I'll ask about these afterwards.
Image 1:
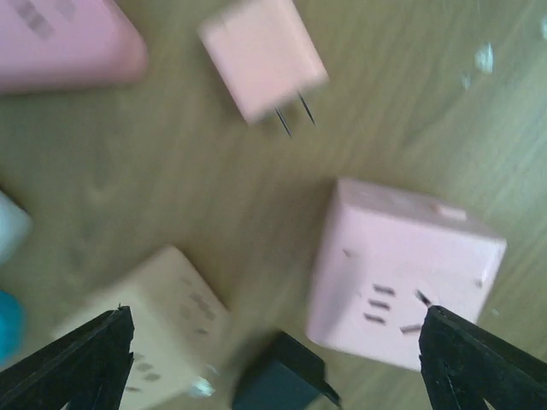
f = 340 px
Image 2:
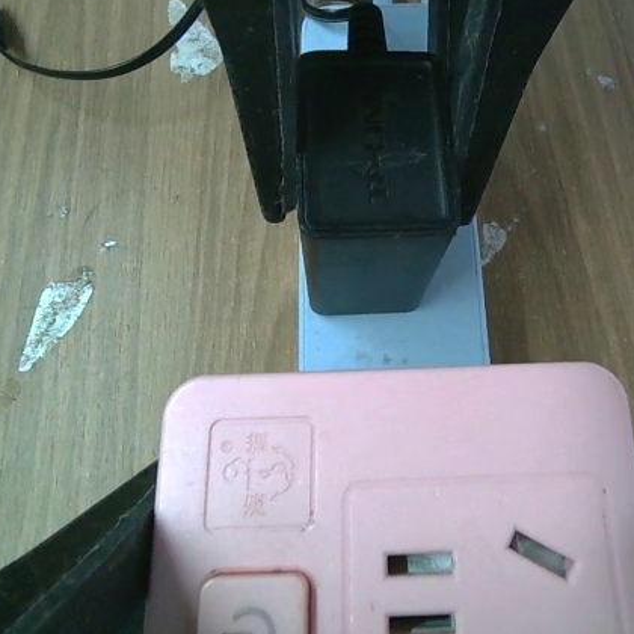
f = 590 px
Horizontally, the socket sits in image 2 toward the right.
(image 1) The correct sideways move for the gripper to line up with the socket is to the right.
